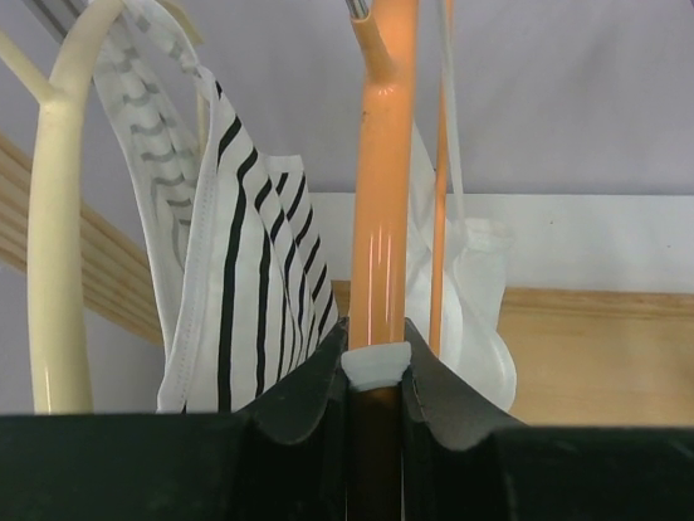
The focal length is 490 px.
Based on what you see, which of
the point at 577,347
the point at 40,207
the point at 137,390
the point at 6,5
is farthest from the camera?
the point at 137,390

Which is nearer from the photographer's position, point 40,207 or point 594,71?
point 40,207

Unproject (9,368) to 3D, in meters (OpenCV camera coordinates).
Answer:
(-0.288, 0.092, 0.429)

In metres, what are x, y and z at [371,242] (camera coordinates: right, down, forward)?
(0.005, -0.004, 0.104)

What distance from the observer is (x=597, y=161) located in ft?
1.950

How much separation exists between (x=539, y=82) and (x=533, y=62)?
0.029 meters

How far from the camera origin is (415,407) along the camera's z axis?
8.1cm

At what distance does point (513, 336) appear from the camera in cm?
57.8

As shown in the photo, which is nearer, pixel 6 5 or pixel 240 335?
pixel 240 335

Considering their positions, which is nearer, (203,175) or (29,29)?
(203,175)

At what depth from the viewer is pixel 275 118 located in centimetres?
59.8

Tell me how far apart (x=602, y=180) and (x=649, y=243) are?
100 millimetres

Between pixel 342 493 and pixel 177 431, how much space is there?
0.192 ft

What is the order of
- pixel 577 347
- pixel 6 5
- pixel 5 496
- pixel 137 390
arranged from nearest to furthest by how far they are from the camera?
1. pixel 5 496
2. pixel 6 5
3. pixel 577 347
4. pixel 137 390

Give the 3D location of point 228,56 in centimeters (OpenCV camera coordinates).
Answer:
(-12.4, -21.3, 51.9)

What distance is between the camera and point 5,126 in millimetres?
416

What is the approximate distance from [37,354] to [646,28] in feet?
1.675

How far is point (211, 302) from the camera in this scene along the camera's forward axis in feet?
0.768

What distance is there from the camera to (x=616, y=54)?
0.452 metres

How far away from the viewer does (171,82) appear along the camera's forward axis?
0.864 ft

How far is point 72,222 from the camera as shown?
13.3cm

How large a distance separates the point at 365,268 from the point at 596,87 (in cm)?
49.5

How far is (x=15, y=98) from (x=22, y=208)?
0.836 feet
